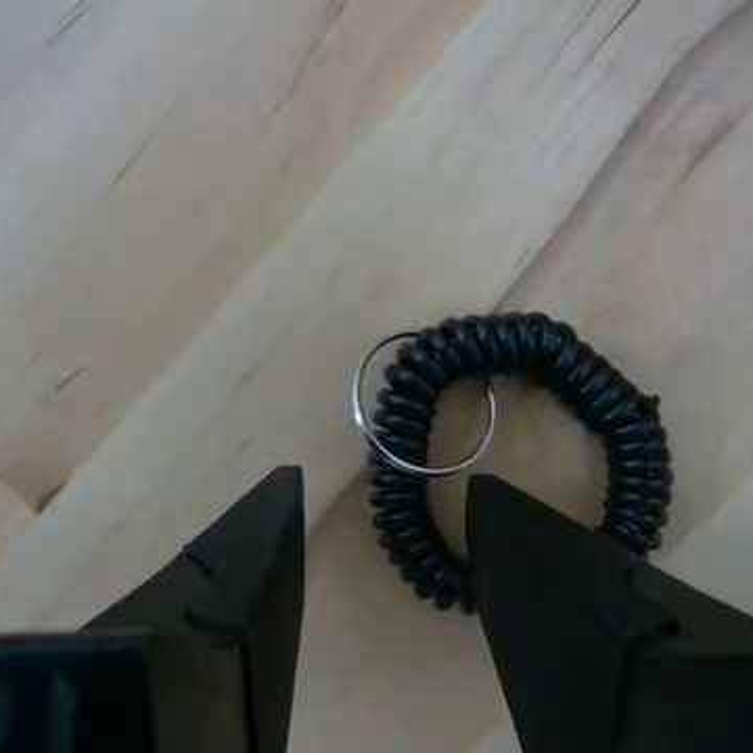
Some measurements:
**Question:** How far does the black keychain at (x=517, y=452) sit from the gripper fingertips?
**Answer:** approx. 3.2 centimeters

